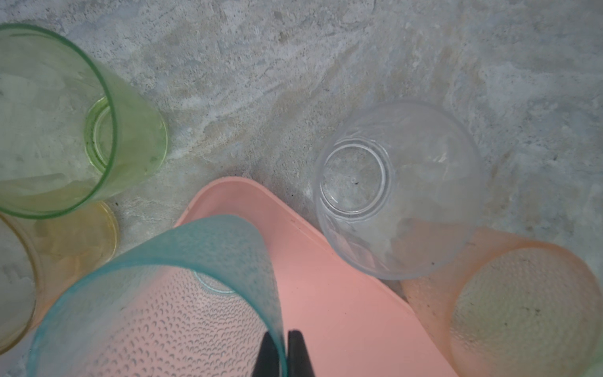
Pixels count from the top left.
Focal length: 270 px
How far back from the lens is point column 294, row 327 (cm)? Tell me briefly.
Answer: The distance from the camera to point column 294, row 327 is 20.0 cm.
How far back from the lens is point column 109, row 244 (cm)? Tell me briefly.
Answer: The distance from the camera to point column 109, row 244 is 17.4 cm.
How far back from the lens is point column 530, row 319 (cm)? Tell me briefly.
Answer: The distance from the camera to point column 530, row 319 is 15.7 cm.
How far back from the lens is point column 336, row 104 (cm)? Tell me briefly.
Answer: The distance from the camera to point column 336, row 104 is 19.0 cm.
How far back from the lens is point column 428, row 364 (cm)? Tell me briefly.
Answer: The distance from the camera to point column 428, row 364 is 21.2 cm.
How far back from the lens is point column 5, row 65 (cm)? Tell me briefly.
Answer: The distance from the camera to point column 5, row 65 is 10.9 cm.
